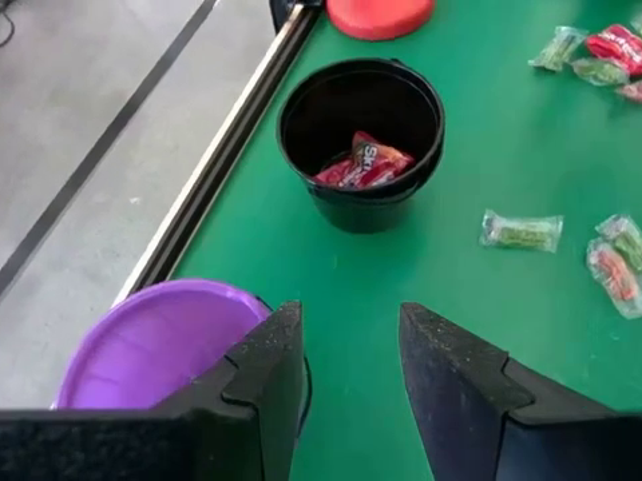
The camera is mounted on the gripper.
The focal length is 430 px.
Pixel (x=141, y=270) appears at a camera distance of 46.5 cm.
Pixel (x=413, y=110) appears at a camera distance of 42.0 cm.
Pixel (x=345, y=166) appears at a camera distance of 47.2 cm.
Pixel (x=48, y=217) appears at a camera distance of 160.6 cm.
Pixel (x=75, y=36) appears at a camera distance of 205.1 cm.
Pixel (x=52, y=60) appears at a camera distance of 199.6 cm.
